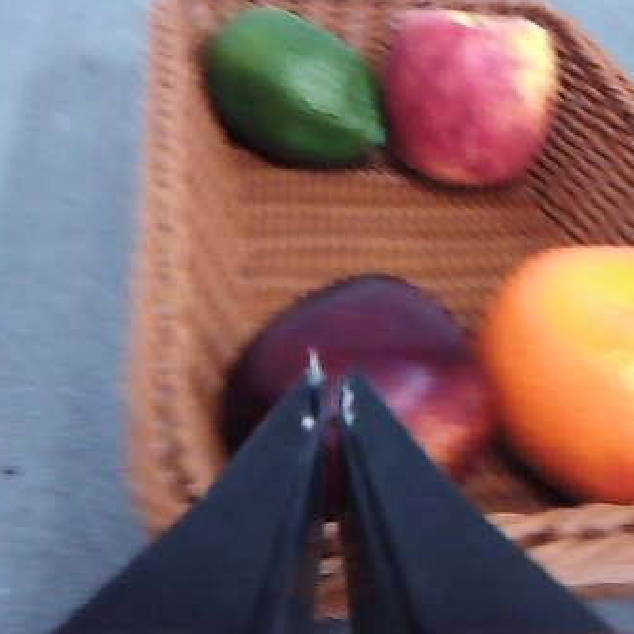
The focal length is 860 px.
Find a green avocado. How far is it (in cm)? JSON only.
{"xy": [290, 88], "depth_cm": 34.3}
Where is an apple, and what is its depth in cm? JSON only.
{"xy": [469, 79], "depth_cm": 33.2}
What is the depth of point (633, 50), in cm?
54.7
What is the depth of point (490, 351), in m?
0.236
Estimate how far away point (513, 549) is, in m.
0.080
